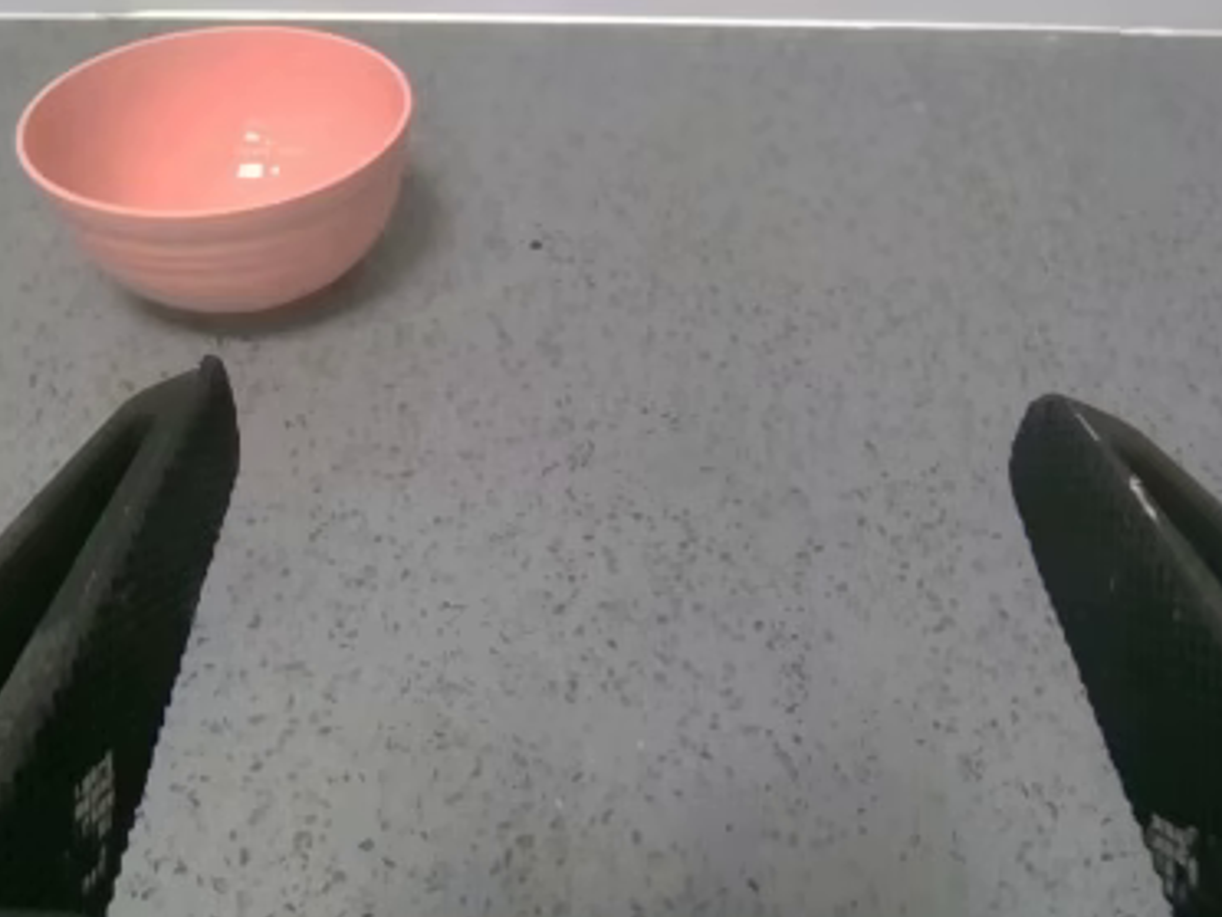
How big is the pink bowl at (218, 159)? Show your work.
Real span ≈ 13.4 cm
Edges: (27, 170), (402, 170)
Apparent span = 402 - 27 = 375 px
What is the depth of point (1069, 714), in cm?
29.3
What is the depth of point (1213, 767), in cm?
8.6
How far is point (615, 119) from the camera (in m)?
0.536
